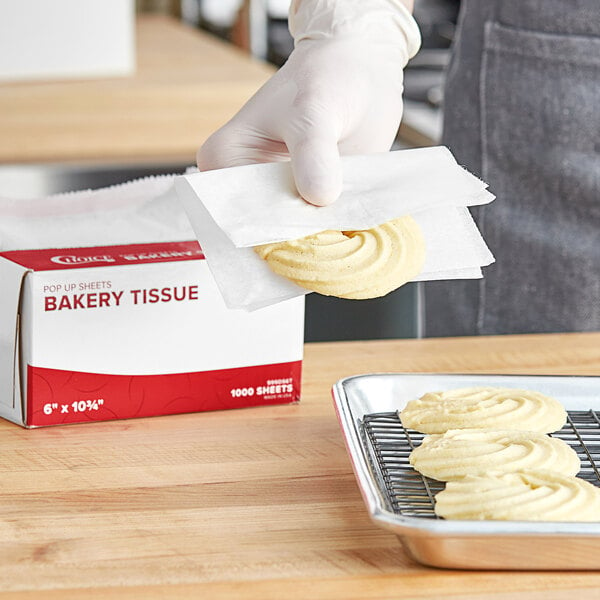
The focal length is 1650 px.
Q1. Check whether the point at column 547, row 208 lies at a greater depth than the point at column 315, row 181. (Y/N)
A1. Y

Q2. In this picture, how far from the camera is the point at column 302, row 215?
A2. approx. 83.1cm

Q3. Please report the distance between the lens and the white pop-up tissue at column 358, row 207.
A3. approx. 84.0cm

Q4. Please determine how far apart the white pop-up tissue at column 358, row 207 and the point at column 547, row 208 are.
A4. approx. 36.0cm

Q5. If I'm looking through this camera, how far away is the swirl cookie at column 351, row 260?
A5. approx. 82.6cm

